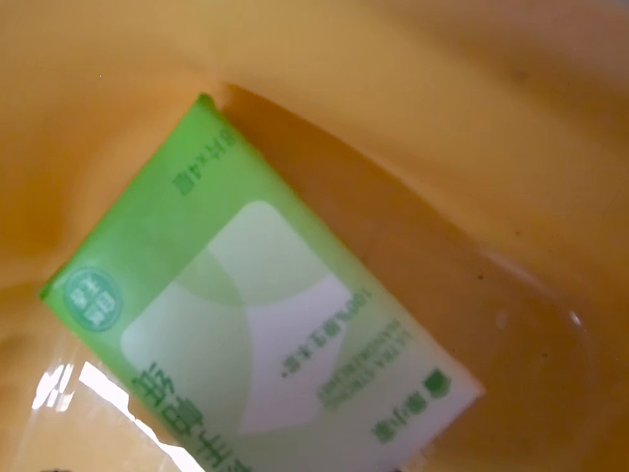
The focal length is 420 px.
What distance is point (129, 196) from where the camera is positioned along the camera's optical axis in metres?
0.074

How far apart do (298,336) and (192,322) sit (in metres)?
0.020

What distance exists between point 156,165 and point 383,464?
0.065 metres

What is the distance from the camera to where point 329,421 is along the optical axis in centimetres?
7.9

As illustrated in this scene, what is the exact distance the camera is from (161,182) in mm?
75

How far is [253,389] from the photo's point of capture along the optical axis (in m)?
0.078

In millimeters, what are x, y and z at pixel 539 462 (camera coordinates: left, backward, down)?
(-54, -121, 54)

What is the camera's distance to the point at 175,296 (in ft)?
0.248

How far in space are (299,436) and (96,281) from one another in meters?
0.047

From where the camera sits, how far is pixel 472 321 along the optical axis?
0.112 meters

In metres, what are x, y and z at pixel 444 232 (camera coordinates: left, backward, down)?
(-0.029, -0.112, 0.000)

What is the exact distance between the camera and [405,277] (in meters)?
0.114

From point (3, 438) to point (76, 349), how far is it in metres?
0.031

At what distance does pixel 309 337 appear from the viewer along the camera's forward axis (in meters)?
0.079

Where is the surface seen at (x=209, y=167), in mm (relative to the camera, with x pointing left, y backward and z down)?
(19, -75, -12)

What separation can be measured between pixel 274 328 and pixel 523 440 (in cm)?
7.9

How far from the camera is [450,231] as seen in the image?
111 millimetres
